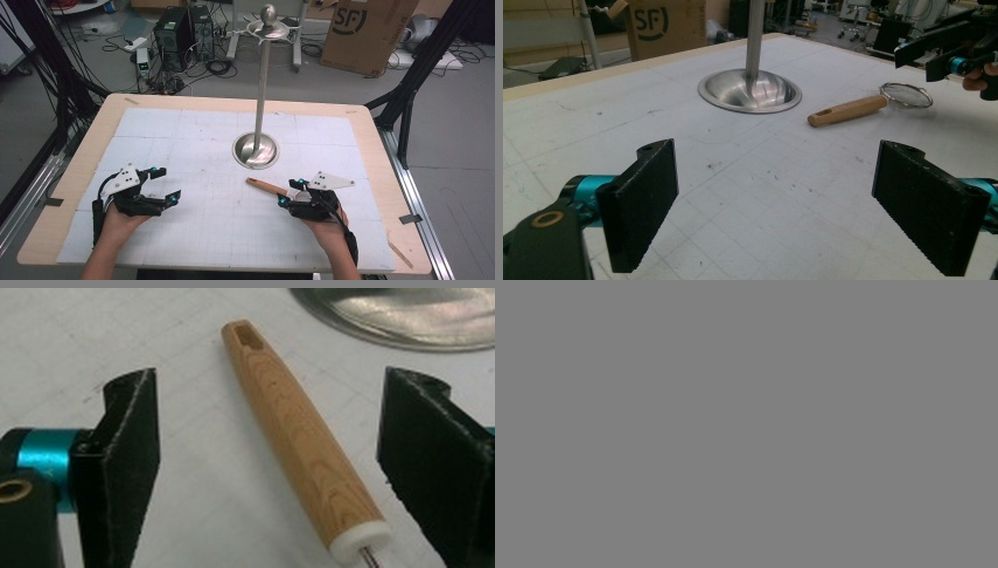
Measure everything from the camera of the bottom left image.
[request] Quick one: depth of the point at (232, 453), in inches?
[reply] about 7.2 in
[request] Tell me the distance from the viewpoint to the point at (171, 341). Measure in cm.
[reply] about 22.9 cm
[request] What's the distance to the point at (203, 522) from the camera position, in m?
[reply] about 0.166 m
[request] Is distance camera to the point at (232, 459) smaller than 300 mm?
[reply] yes
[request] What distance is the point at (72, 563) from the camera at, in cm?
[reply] about 15.6 cm
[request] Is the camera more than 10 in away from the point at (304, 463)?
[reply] no
